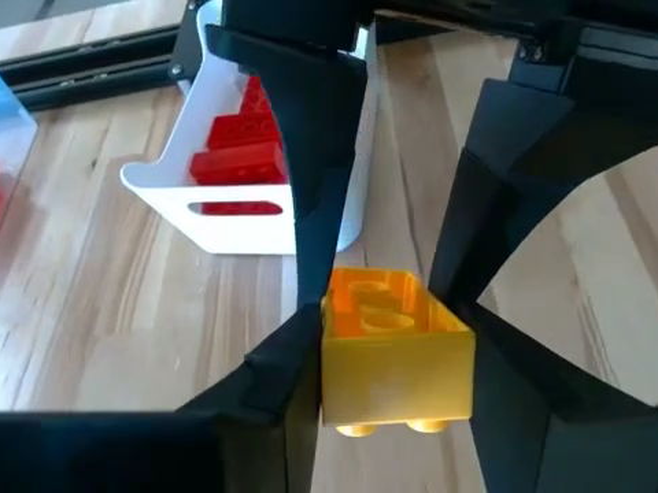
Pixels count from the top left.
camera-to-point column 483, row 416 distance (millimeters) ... 83
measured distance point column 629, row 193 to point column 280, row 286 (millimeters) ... 237
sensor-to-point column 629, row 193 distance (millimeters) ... 277
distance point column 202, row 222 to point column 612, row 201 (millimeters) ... 263
